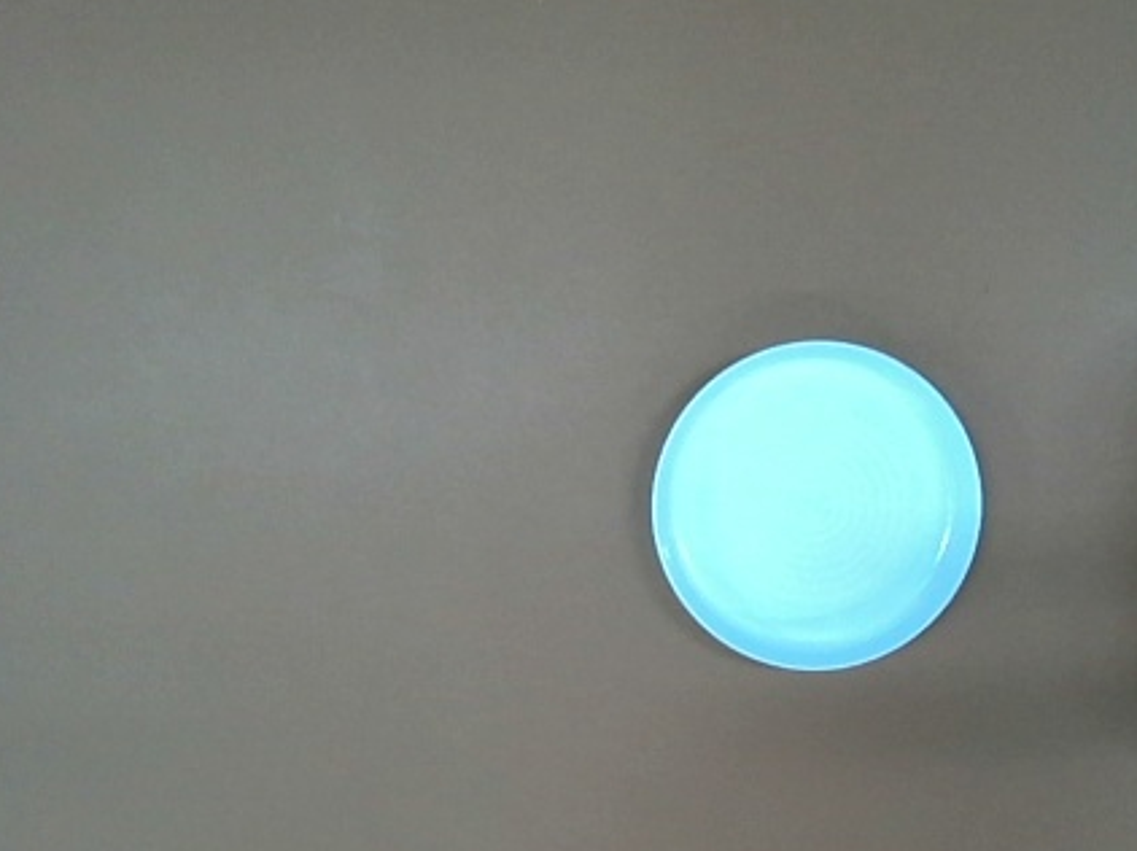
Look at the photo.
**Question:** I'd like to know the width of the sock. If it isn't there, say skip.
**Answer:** skip

**Question:** please estimate depth for the glossy blue plate
If it isn't there, say skip.
**Answer:** about 0.603 meters

